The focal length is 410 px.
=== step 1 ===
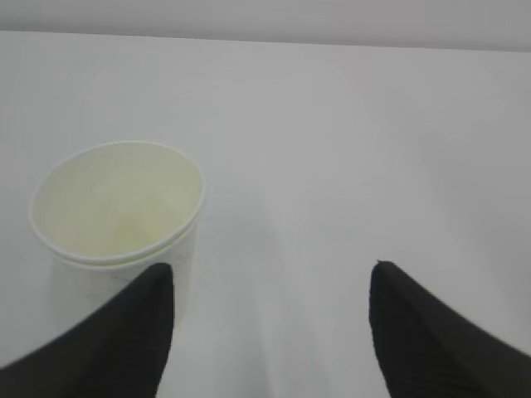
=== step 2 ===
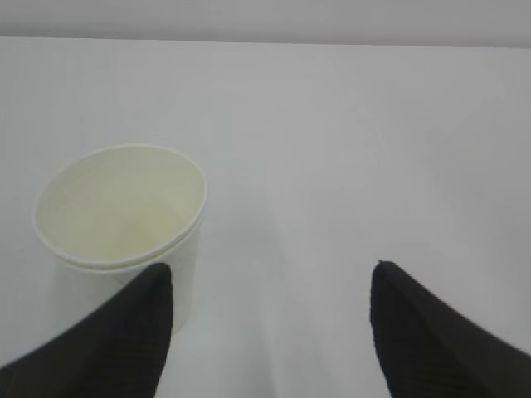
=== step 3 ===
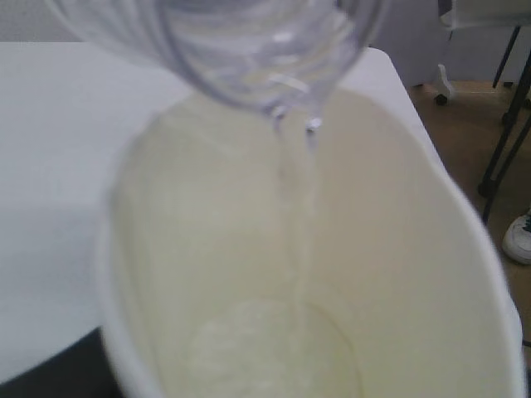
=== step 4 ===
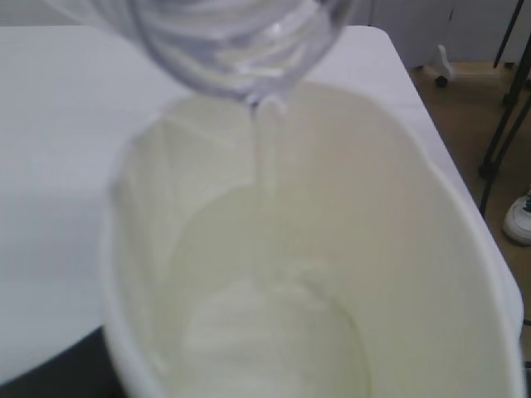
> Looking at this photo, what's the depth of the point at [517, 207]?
That's 1.185 m.
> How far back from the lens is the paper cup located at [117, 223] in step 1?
0.228 m or so.
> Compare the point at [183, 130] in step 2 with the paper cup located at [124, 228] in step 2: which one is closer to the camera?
Pretty sure it's the paper cup located at [124, 228] in step 2.
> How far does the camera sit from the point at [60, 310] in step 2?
Estimated at 0.225 m.
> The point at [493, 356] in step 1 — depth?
The camera is 0.073 m from the point at [493, 356] in step 1.
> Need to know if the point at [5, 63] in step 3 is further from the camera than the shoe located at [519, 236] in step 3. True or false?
False.
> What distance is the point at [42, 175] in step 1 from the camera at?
0.299 m, roughly.
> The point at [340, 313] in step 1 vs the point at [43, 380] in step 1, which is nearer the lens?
The point at [43, 380] in step 1 is closest.
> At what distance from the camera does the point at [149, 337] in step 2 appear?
I'd say 0.095 m.
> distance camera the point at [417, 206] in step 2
I'd estimate 0.312 m.
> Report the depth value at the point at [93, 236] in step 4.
The camera is 0.252 m from the point at [93, 236] in step 4.
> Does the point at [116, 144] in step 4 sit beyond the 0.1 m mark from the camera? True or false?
True.
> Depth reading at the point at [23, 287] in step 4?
Close to 0.225 m.
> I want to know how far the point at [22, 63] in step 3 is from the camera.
Looks like 0.462 m.
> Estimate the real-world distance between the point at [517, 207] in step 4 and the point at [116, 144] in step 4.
About 1.208 m apart.
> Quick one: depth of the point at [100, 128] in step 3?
Looks like 0.361 m.
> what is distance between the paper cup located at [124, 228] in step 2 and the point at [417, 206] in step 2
0.212 m
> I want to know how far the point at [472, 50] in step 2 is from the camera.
About 0.551 m from the camera.
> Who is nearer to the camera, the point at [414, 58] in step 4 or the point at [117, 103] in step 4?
The point at [117, 103] in step 4 is nearer.
